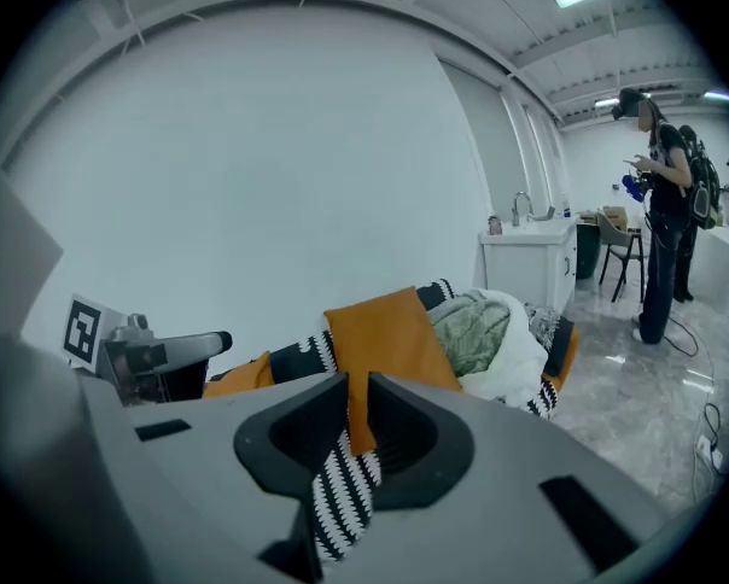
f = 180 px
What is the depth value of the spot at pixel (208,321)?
58.9 centimetres
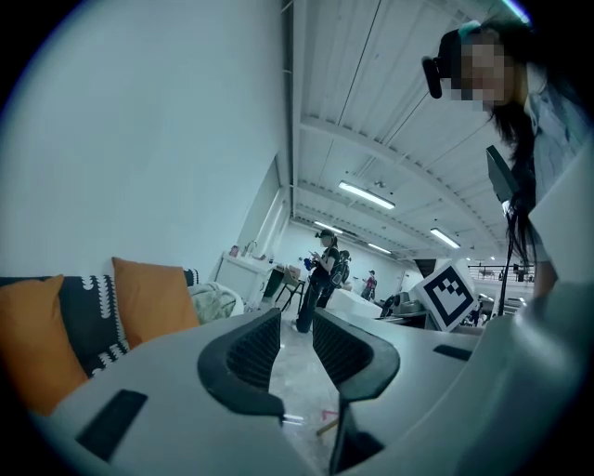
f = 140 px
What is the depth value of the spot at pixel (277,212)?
340.4 centimetres
